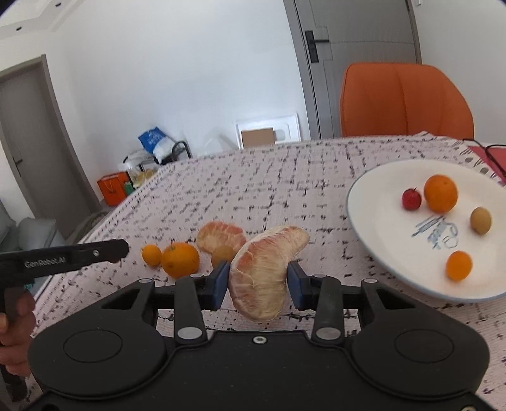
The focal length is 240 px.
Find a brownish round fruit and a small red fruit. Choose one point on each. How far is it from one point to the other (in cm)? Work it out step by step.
Brownish round fruit: at (225, 253), depth ≈ 21.6 cm
Small red fruit: at (411, 199), depth ≈ 20.9 cm
Gap in the image plane ≈ 19.7 cm
Depth gap = 21.6 - 20.9 = 0.7 cm
Distance = √(gap in the image plane² + depth gap²) = √(19.7² + 0.7²) = 19.7 cm
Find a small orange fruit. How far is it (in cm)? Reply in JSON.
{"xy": [440, 190], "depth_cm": 18.5}
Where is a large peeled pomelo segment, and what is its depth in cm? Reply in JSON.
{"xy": [257, 277], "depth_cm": 11.5}
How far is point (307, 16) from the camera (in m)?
1.10
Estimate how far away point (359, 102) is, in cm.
55.9
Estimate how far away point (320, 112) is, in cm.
146.9
